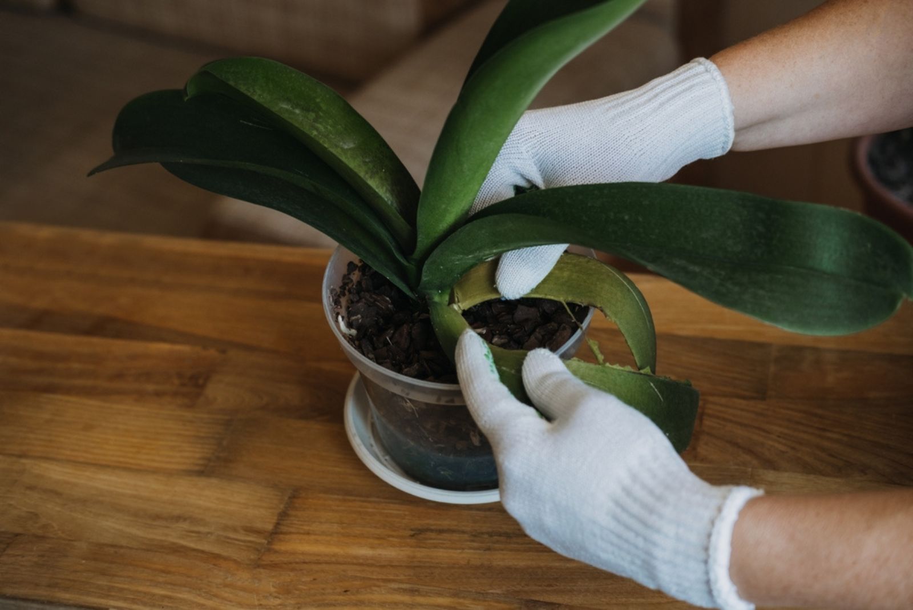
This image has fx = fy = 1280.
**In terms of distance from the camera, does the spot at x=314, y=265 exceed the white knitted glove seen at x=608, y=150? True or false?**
True.

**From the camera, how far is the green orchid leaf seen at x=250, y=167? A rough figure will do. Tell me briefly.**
Depth: 22 in.

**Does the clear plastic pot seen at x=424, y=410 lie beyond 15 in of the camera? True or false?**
True.

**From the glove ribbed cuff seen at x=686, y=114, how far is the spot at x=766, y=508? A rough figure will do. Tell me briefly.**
Somewhere around 8 in.

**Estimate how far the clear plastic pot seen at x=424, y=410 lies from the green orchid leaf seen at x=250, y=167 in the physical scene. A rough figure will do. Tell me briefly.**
It comes to 5 in.

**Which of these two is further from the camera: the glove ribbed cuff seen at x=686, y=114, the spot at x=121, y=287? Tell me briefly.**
The spot at x=121, y=287 lies farther out.

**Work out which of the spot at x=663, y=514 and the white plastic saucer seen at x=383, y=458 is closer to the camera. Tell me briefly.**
The nearer one is the spot at x=663, y=514.

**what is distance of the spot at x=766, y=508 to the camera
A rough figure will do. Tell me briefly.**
It's roughly 19 in from the lens.

